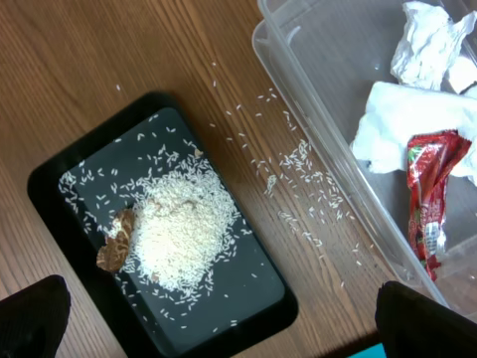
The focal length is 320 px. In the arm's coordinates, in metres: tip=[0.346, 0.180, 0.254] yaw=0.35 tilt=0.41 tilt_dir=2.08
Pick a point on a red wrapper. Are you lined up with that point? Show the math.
Red wrapper: at (436, 150)
Going straight down, the gripper lands at: (240, 198)
Offset right in the picture ~ 0.183 m
Offset up in the picture ~ 0.052 m
Picture right, in the arm's axes = (cos(yaw), sin(yaw)) = (cos(0.35), sin(0.35)) = (0.939, 0.343)
Picture up, in the arm's axes = (-sin(yaw), cos(yaw)) = (-0.343, 0.939)
Move = offset right * picture right + offset up * picture up = 0.183 * (0.939, 0.343) + 0.052 * (-0.343, 0.939) = (0.154, 0.112) m
Goal = tip + move = (0.346, 0.180) + (0.154, 0.112) = (0.500, 0.292) m
Length of the move = sqrt(0.154**2 + 0.112**2) = 0.190 m
Lined up (within 0.02 m)? 0.190 >= 0.02, so no
